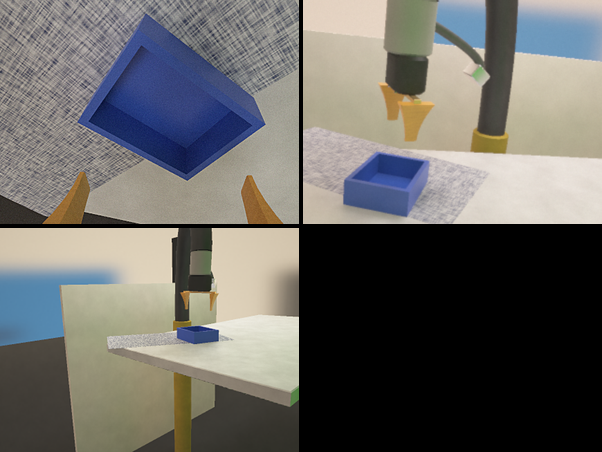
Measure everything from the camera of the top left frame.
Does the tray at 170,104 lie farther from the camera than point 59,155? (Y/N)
N
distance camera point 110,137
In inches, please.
8.0 in
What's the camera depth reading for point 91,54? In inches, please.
7.9 in
